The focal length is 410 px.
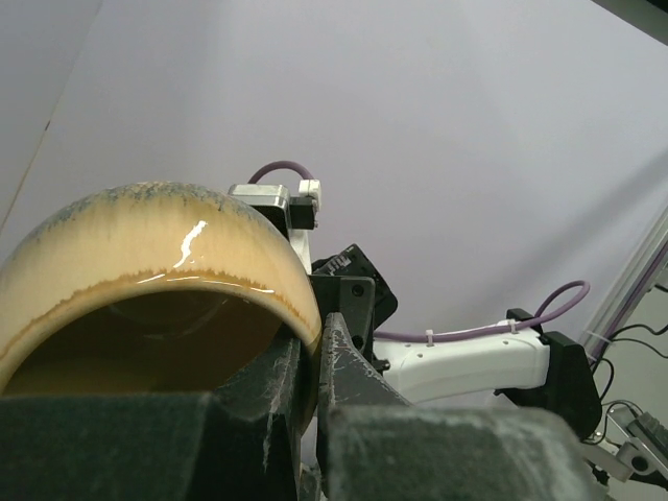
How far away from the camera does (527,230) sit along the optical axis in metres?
0.70

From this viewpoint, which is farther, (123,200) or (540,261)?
(540,261)

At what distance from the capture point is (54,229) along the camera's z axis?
0.10 meters

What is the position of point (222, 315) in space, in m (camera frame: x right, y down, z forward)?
(-0.045, 0.024, 0.157)

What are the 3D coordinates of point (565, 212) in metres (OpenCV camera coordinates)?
(0.388, -0.072, 0.693)

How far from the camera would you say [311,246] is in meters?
0.73

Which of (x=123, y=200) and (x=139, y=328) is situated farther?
(x=139, y=328)

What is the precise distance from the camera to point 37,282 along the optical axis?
89 millimetres

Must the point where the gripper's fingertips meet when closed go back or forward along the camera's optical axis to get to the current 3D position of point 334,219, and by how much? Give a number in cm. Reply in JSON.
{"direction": "forward", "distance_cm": 56.9}

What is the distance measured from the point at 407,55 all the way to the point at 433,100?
0.09 meters

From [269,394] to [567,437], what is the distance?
57 millimetres

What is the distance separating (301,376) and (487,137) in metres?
0.68

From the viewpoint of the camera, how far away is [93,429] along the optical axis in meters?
0.03

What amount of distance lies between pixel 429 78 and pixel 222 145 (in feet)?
1.22

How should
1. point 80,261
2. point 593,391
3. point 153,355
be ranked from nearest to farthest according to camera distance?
point 80,261
point 153,355
point 593,391

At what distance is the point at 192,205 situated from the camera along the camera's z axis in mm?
105

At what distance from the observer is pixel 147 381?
14.4 cm

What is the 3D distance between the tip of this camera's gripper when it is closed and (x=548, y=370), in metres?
0.36

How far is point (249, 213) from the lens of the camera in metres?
0.12

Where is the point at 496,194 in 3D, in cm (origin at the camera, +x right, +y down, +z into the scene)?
(26.9, -10.2, 69.4)

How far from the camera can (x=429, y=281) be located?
72.3 cm

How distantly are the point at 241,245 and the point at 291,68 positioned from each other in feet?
2.19

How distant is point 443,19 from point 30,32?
0.65 metres

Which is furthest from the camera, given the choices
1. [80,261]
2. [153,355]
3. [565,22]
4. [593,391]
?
[565,22]

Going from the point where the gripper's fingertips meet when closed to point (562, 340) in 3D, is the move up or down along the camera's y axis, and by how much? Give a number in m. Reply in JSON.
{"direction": "down", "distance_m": 0.064}

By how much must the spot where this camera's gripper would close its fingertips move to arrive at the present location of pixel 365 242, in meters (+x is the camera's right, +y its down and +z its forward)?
(0.055, -0.045, 0.571)
